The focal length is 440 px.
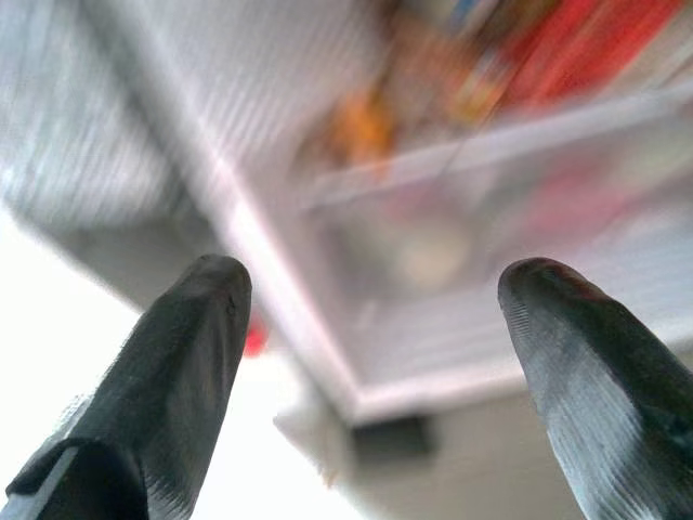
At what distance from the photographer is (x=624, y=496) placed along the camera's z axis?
6.2cm

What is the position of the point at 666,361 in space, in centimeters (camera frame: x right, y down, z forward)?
(4.4, 1.4, 6.1)

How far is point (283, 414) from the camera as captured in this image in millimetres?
563

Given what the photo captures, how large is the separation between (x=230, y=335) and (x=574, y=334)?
60 millimetres

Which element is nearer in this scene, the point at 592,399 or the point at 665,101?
the point at 592,399

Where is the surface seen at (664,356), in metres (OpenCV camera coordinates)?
(0.044, 0.014, 0.062)

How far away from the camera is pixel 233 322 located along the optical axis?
0.083 metres

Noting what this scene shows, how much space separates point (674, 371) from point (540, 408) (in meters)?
0.032

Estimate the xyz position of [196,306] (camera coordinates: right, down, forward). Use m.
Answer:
(-0.026, 0.008, 0.073)

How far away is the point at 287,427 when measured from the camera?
1.935 feet

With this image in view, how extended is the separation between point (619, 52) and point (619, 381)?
1.283 ft

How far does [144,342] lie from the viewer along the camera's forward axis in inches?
2.52

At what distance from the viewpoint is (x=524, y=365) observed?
95 mm

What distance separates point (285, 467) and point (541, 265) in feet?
2.180

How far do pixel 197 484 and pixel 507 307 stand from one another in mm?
72

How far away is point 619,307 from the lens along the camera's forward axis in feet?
0.243

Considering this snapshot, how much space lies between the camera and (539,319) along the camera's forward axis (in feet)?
0.274

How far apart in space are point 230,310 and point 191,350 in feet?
0.054

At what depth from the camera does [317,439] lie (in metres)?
0.640
